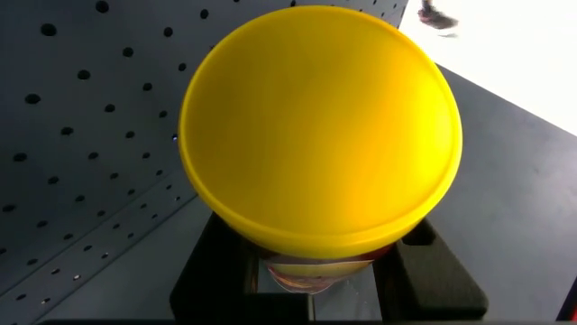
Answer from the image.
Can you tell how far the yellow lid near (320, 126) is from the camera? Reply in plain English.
Its depth is about 6.2 cm.

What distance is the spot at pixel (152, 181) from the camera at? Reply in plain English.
Close to 25.1 cm.

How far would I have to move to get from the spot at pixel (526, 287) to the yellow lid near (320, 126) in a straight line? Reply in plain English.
It comes to 28.1 cm.

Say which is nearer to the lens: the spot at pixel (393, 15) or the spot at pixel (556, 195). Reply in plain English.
The spot at pixel (556, 195) is closest.

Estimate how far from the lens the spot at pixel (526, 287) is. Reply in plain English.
I'd say 24.3 cm.

